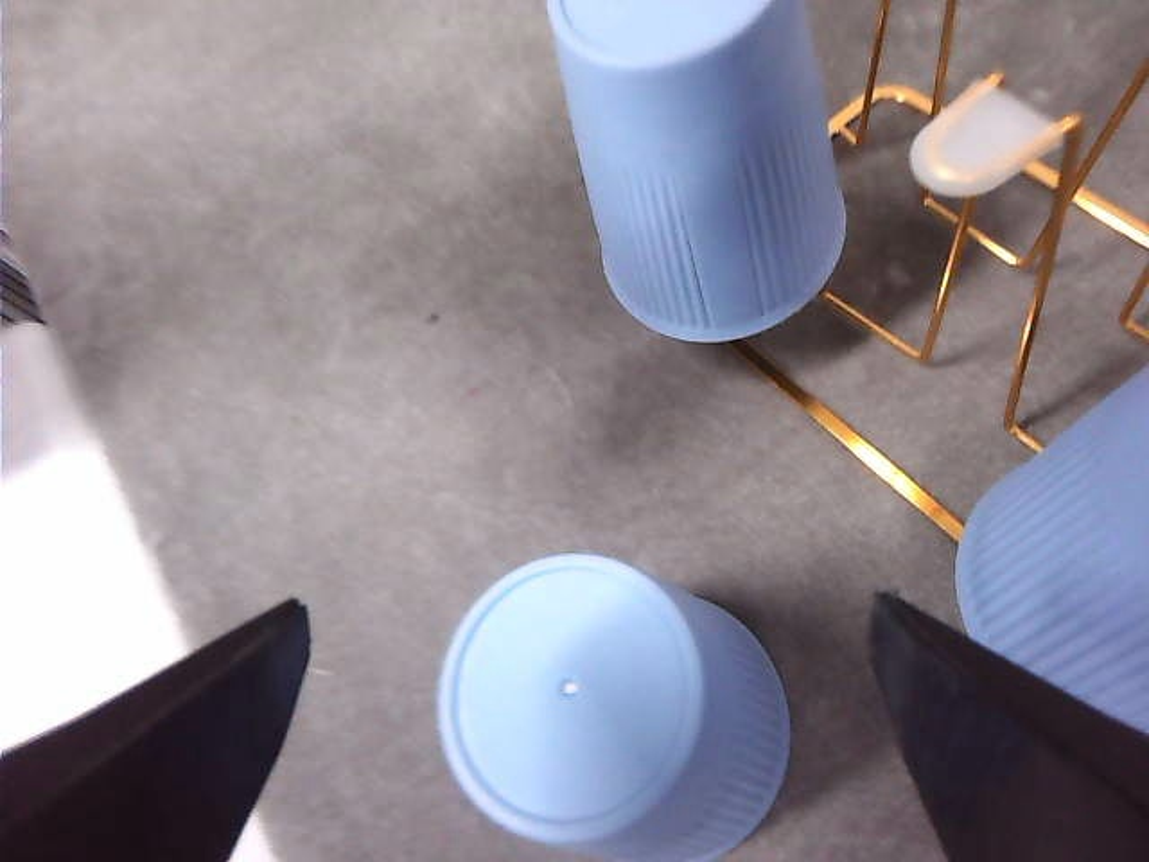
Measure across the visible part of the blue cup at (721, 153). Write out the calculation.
Real size ~ 6.7 cm
Edge pixels: (586, 181), (827, 132)
Size in the image = sqrt((827 - 586)**2 + (181 - 132)**2) = 246 px
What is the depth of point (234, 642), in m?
0.106
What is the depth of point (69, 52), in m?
0.501
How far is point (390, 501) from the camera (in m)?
0.319
